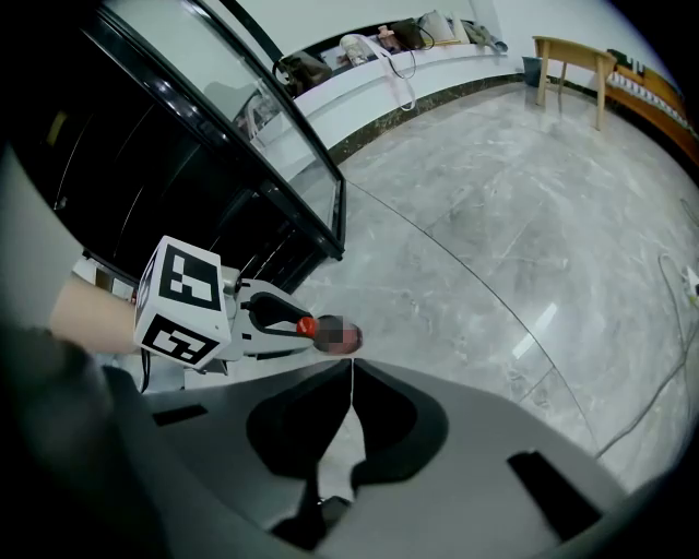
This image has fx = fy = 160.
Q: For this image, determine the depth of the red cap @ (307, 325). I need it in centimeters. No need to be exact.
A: around 22 cm
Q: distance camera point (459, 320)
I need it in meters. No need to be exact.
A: around 0.28 m
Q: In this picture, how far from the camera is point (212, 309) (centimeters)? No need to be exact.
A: around 10 cm
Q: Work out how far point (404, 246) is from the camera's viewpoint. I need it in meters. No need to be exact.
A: around 0.41 m
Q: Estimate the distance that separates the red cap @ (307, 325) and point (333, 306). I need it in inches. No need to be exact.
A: around 8 in
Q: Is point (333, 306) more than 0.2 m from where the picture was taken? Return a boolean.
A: true
